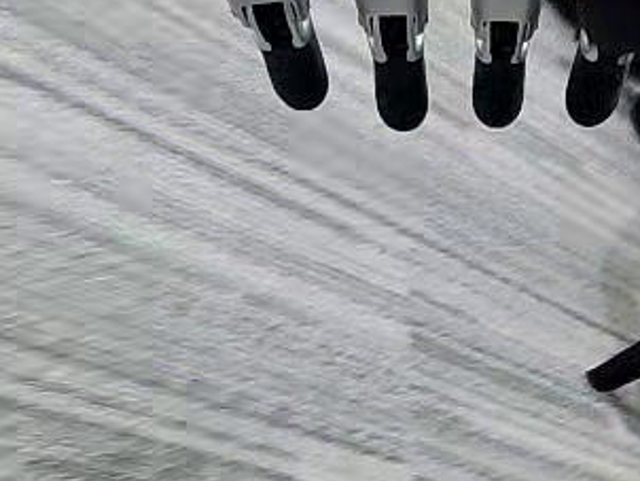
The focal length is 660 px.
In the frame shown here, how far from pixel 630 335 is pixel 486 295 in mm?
232

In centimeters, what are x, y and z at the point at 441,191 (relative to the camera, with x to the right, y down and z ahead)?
(12.6, -5.1, 67.8)

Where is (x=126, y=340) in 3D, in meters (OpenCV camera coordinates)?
(-0.097, 0.051, 0.363)

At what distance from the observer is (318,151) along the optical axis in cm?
59.4

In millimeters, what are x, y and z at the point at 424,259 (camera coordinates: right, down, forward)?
(92, 17, 572)

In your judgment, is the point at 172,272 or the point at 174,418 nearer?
the point at 174,418

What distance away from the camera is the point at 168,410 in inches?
13.68

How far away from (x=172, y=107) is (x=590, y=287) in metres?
0.490

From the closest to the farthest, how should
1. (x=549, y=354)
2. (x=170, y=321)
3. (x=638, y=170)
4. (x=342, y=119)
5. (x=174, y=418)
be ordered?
(x=174, y=418) → (x=170, y=321) → (x=549, y=354) → (x=342, y=119) → (x=638, y=170)

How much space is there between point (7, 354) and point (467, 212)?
46.0 cm

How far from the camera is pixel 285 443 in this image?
0.370 m

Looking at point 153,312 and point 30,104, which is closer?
point 153,312

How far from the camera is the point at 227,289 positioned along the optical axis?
0.425 m

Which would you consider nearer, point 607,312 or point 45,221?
point 45,221

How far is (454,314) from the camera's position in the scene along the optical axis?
538mm

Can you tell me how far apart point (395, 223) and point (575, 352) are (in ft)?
0.716

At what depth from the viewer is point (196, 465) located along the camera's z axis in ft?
1.099

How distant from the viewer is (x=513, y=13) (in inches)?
5.92

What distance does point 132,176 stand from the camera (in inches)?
17.74

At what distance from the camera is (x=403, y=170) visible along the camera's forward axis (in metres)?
0.661

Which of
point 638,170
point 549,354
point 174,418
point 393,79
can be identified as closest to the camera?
point 393,79

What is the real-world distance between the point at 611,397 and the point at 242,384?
38.1 centimetres

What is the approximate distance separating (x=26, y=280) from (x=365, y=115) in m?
0.418
